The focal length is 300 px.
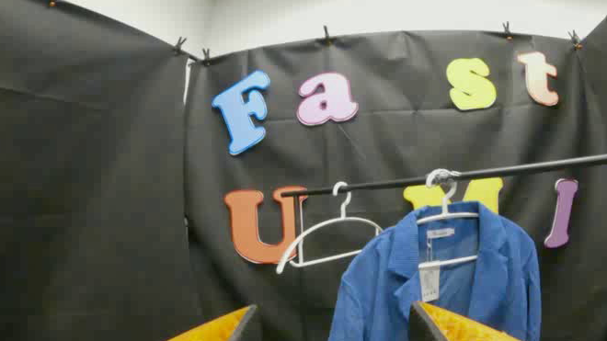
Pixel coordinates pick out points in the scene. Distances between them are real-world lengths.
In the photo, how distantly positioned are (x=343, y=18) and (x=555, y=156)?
1.466 m

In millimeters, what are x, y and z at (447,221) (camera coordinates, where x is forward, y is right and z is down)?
(455, 247, 101)

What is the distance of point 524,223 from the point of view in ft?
2.332

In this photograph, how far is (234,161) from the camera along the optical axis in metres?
1.054

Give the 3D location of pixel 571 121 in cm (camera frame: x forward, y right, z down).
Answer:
(71.6, 95.7, -21.7)

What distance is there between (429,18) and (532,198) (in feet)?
3.426

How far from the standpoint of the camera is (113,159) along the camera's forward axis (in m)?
0.785

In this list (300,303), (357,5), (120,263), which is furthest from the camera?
(357,5)

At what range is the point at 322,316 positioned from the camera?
858 mm

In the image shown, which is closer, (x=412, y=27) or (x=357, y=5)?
(x=412, y=27)

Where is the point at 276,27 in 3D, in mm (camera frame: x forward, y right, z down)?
(1741, -204, -1082)

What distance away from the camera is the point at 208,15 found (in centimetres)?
194.2

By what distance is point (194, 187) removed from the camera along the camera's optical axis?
3.389 ft

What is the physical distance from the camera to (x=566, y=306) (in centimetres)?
59.7

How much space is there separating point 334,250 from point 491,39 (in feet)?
3.623

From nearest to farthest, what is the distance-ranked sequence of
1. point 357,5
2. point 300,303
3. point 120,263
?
1. point 120,263
2. point 300,303
3. point 357,5

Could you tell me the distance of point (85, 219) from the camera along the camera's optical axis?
2.161ft

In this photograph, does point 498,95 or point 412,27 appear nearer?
point 498,95

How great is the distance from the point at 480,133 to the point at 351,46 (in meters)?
0.618

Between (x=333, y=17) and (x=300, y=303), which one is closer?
(x=300, y=303)

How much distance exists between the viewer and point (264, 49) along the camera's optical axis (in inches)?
44.76

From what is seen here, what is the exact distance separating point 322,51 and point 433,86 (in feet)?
1.514

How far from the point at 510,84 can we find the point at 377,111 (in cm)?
53.1
